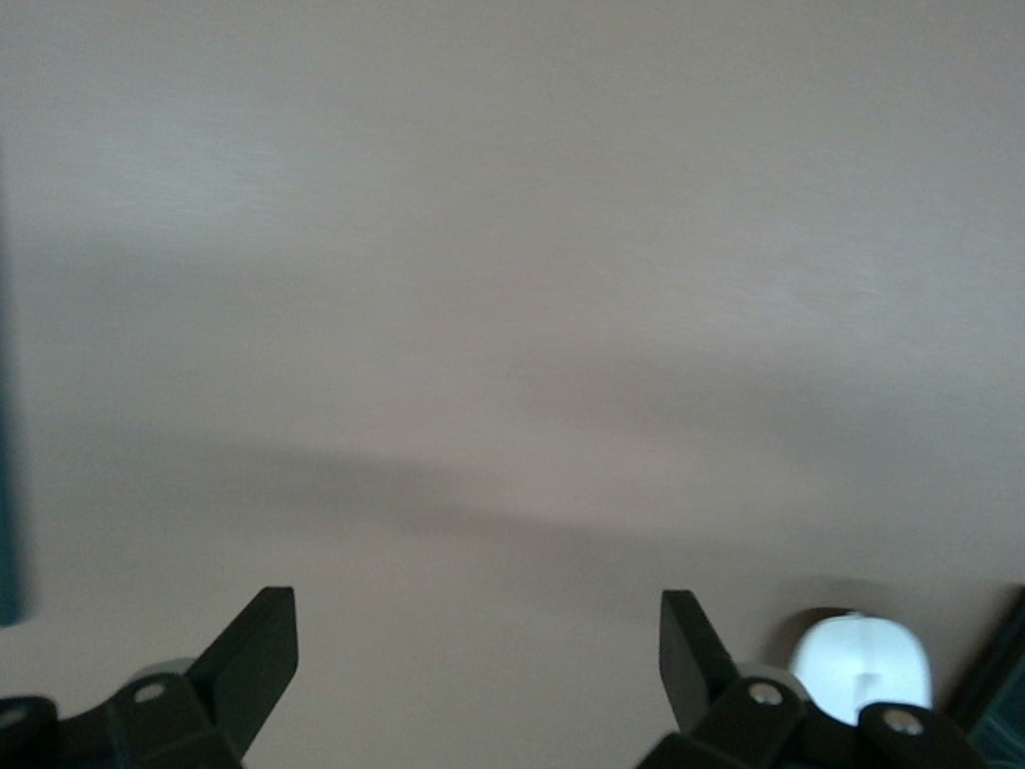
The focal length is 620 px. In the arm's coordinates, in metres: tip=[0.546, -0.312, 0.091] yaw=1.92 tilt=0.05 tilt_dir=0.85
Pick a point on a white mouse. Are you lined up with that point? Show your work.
White mouse: at (856, 660)
Spot straight below the gripper: (487, 511)
Error right in the image ≈ 0.151 m
Error up in the image ≈ -0.064 m
Image right, in the arm's axes = (cos(yaw), sin(yaw)) = (cos(1.92), sin(1.92)) = (-0.342, 0.940)
Image up, in the arm's axes = (-sin(yaw), cos(yaw)) = (-0.940, -0.342)
Move = error right * image right + error up * image up = 0.151 * (-0.342, 0.940) + (-0.064) * (-0.940, -0.342) = (0.009, 0.164) m
Goal = tip + move = (0.546, -0.312) + (0.009, 0.164) = (0.555, -0.148) m
Length of the move = sqrt(0.009^2 + 0.164^2) = 0.164 m
Lined up (within 0.02 m)? 0.164 >= 0.02, so no
